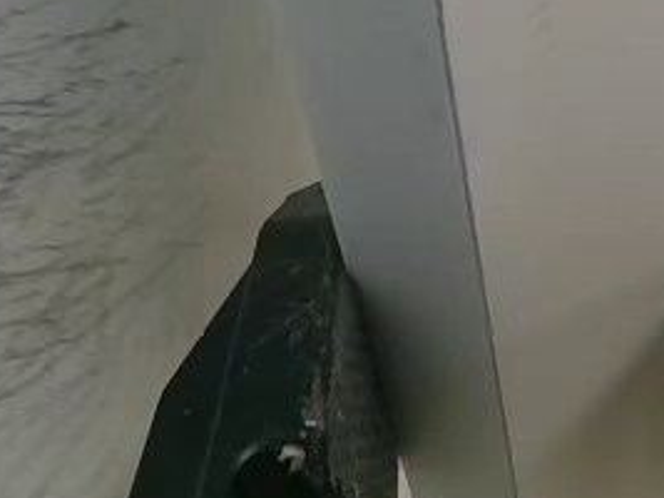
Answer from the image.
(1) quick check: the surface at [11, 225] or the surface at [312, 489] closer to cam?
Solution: The surface at [312, 489]
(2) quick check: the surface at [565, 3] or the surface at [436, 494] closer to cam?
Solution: The surface at [565, 3]
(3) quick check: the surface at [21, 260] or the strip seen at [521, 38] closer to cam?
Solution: The strip seen at [521, 38]
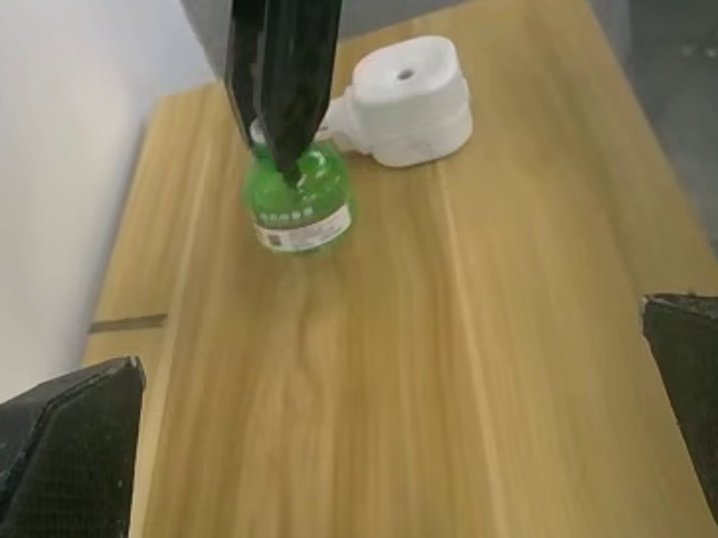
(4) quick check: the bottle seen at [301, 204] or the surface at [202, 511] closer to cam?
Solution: The surface at [202, 511]
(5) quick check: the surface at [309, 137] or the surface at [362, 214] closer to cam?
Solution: The surface at [309, 137]
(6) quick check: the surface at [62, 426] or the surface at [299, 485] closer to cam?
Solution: The surface at [62, 426]
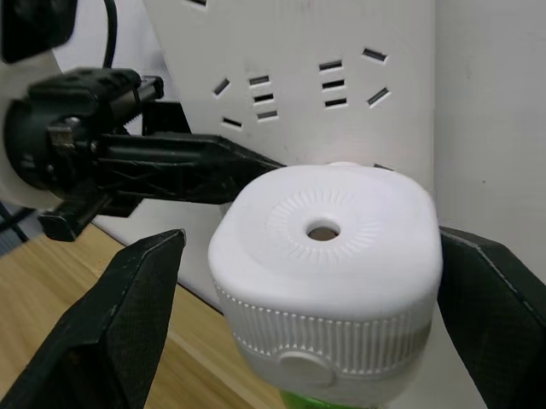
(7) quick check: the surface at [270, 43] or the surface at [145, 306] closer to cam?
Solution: The surface at [145, 306]
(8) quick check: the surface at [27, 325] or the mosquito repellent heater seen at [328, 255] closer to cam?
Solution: The mosquito repellent heater seen at [328, 255]
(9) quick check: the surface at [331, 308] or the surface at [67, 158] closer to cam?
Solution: The surface at [331, 308]
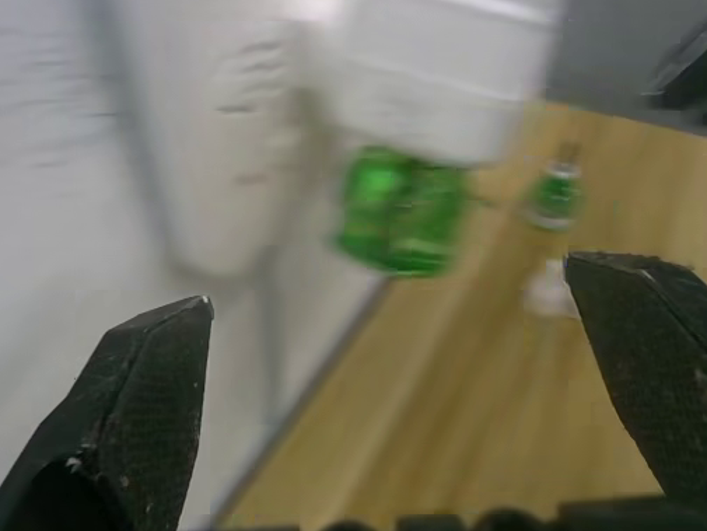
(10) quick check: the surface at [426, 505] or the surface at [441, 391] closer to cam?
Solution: The surface at [426, 505]
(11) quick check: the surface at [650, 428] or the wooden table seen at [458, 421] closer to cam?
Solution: The surface at [650, 428]
